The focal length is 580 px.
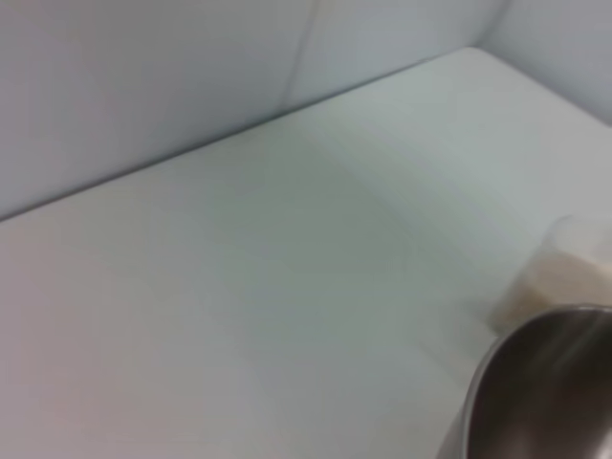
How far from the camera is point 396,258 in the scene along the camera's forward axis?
1.499ft

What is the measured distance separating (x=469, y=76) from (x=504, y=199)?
0.761 ft

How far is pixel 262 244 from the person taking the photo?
0.44m

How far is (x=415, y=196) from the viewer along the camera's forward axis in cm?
51.8

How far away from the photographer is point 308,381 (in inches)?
14.30

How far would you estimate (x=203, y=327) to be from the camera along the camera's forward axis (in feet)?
1.23

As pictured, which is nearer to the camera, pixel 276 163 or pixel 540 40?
pixel 276 163

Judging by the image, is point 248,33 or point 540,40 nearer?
point 248,33

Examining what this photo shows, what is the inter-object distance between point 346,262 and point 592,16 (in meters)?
0.49

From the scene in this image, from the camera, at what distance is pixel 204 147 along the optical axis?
1.643 feet

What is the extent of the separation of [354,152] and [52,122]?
0.27 m

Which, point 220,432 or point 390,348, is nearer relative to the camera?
point 220,432

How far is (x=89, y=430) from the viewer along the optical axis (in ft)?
1.04

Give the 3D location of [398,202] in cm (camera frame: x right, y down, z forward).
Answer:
(8.6, -2.6, 50.6)

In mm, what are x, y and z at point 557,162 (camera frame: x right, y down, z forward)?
(270, -73, 618)

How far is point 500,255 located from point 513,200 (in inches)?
3.33

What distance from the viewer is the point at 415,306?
42.7cm

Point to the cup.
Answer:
(559,277)
